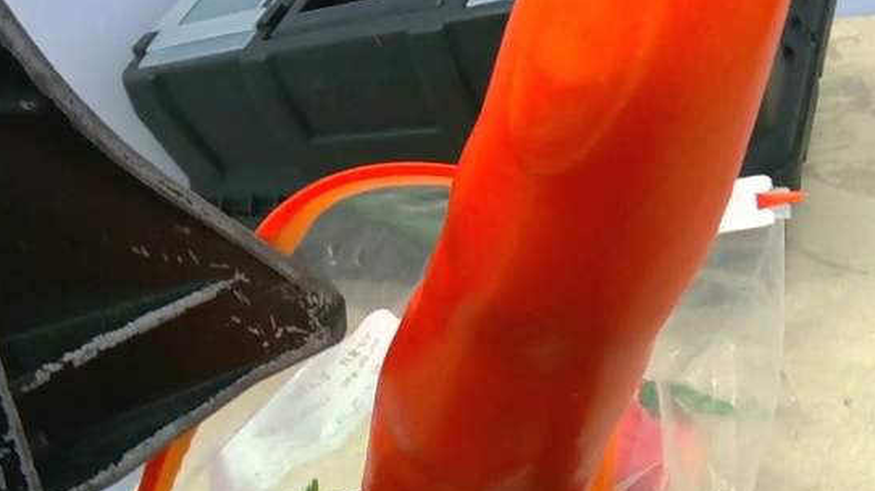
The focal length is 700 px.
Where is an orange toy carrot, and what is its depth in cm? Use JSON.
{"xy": [606, 146], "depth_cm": 6.1}
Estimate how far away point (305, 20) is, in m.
0.385
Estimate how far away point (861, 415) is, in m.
0.352
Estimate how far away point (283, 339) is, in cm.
15.6
